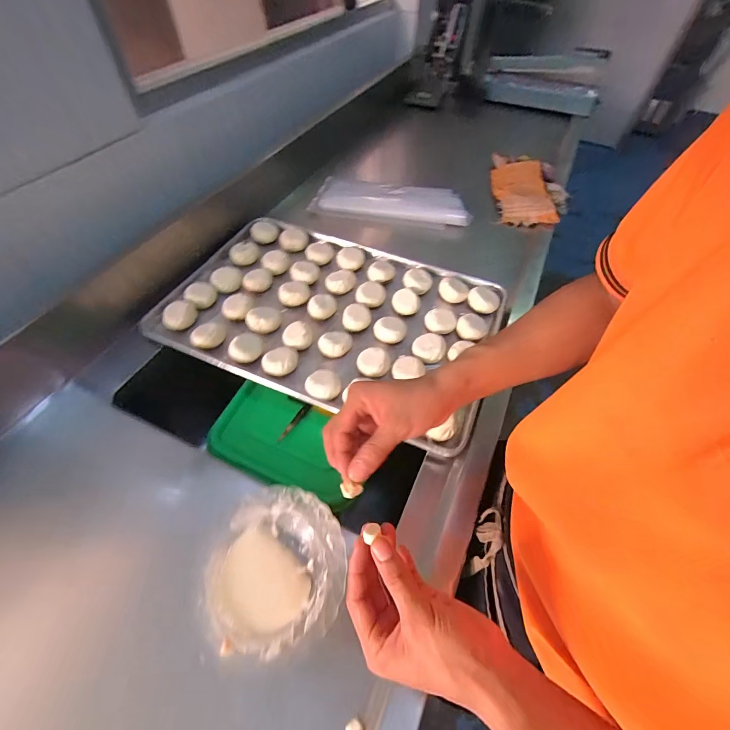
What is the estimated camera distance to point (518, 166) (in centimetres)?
107.4

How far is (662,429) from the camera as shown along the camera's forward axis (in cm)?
21.3

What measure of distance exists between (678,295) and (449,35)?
194.0 centimetres

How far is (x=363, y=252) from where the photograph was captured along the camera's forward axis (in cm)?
77.3

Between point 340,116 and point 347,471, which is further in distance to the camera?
point 340,116

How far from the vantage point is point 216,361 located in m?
0.58

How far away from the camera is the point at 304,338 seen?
2.039 feet

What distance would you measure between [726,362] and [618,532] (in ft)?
0.41

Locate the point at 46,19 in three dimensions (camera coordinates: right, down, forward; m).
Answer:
(-0.472, -0.512, 0.521)

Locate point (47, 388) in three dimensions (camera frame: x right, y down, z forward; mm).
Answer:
(-581, 42, 642)

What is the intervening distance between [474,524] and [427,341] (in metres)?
0.30

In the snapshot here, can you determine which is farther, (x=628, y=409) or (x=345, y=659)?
(x=345, y=659)

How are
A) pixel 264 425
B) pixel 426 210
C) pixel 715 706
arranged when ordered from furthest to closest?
pixel 426 210 > pixel 264 425 > pixel 715 706

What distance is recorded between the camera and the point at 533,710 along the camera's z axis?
0.732 feet

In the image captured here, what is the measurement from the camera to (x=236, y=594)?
412 mm

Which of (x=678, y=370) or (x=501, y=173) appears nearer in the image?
(x=678, y=370)

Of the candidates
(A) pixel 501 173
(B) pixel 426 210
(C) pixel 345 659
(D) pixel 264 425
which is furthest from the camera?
(A) pixel 501 173

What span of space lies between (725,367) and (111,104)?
93.7 centimetres

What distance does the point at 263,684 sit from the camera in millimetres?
377

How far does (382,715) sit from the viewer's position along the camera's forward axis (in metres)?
0.36

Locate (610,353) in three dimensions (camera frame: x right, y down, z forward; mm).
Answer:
(177, -8, 254)

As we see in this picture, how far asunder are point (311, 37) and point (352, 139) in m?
0.31

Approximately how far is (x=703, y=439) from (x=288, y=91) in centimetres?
136.5
